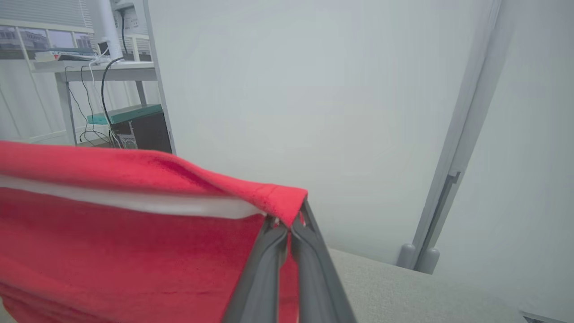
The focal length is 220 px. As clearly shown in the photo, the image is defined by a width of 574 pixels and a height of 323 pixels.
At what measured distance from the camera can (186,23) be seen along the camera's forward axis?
70.0 centimetres

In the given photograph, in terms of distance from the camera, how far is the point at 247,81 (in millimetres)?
715

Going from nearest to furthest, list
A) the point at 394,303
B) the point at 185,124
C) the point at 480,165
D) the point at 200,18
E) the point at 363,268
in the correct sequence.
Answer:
the point at 394,303 < the point at 363,268 < the point at 480,165 < the point at 200,18 < the point at 185,124

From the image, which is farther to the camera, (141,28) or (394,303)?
(141,28)

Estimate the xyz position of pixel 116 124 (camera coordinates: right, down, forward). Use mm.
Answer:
(-983, -316, 1261)

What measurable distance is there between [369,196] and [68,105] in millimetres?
1637

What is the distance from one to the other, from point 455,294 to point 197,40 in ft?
3.13

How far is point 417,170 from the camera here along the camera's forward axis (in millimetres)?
620

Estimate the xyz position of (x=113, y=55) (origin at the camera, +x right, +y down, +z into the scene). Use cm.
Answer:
(-73.7, -52.6, 91.4)

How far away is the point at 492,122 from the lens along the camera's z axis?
1.710 ft

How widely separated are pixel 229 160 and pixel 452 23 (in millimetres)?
758

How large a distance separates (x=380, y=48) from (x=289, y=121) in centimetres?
31.6

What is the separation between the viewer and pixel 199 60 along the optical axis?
2.447 feet

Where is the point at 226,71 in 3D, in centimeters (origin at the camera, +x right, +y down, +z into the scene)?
(-19.9, -35.5, 72.8)

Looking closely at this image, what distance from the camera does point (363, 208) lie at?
0.71 metres

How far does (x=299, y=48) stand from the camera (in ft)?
2.02

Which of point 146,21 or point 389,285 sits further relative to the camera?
point 146,21

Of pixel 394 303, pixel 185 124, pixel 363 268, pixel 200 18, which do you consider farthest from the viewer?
pixel 185 124

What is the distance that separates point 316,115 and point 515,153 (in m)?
0.51

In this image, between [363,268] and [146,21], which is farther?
[146,21]

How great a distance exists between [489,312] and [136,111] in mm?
1707

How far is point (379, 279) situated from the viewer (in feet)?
1.41

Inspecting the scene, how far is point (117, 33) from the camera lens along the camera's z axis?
2.943 feet
